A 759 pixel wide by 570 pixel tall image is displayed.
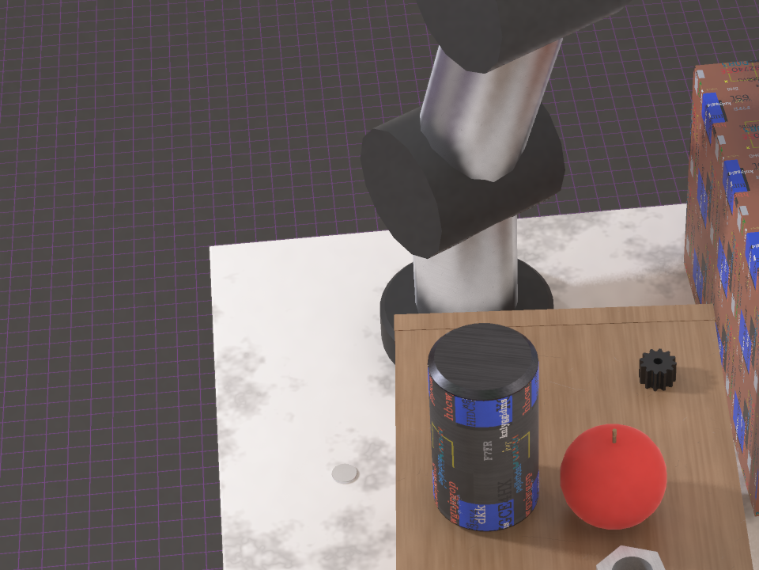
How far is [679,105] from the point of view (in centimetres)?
355.1

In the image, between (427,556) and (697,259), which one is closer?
(427,556)

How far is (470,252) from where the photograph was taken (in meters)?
1.754

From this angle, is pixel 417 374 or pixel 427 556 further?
pixel 417 374

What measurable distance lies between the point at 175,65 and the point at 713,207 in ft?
6.687

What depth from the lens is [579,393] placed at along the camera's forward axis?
5.055 feet

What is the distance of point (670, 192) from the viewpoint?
3.399 meters

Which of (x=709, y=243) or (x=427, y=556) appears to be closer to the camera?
(x=427, y=556)

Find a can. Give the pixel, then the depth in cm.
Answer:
(485, 426), 138.7 cm

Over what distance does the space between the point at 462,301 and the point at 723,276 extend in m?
0.198

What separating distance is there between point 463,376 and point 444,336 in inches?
1.43

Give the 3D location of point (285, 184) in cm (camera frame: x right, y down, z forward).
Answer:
(-13.8, -14.7, 345.4)

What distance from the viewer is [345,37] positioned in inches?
146.57

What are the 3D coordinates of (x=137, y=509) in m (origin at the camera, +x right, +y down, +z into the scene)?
(-0.308, 0.285, 2.982)

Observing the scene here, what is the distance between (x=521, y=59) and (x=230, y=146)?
1979 mm

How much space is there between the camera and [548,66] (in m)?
1.603

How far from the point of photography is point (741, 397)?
1713mm

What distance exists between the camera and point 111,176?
3.488m
